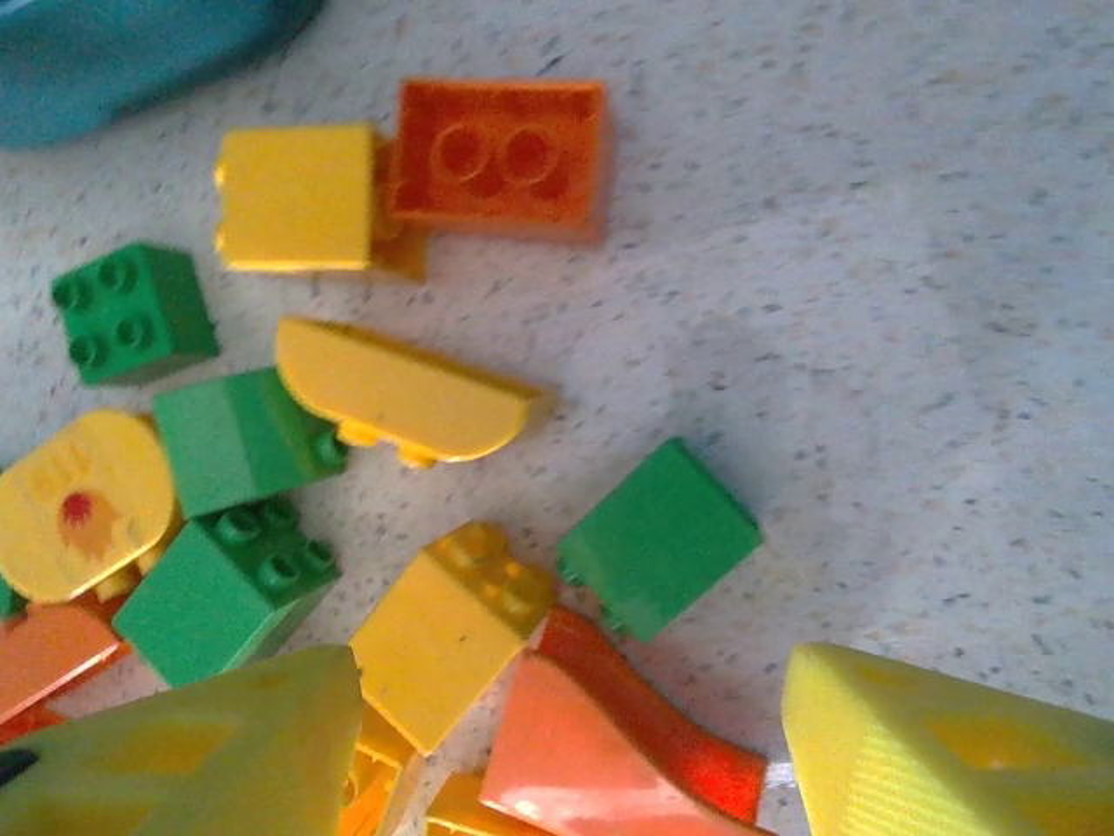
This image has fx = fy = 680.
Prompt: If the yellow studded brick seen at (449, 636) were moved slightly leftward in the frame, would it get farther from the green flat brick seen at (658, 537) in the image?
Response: yes

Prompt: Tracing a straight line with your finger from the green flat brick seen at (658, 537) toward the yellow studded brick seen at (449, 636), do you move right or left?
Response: left

